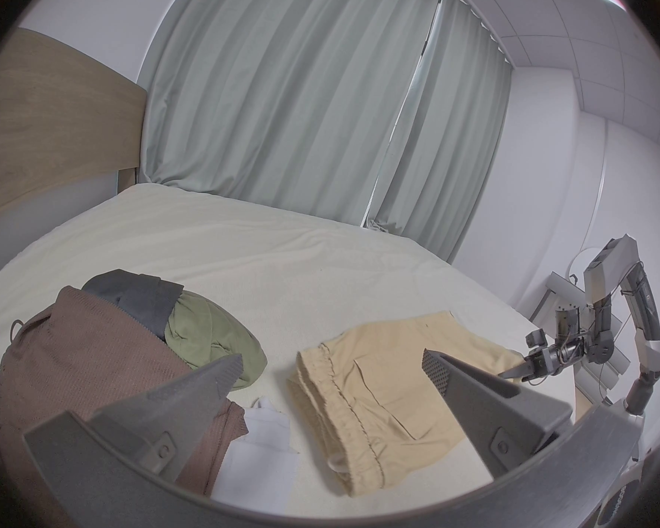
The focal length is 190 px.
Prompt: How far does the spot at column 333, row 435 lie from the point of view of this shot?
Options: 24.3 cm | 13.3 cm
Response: 13.3 cm

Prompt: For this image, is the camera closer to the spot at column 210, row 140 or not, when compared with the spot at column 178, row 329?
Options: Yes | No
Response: No

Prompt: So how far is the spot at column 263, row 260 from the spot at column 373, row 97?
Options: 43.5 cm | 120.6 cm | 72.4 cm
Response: 120.6 cm

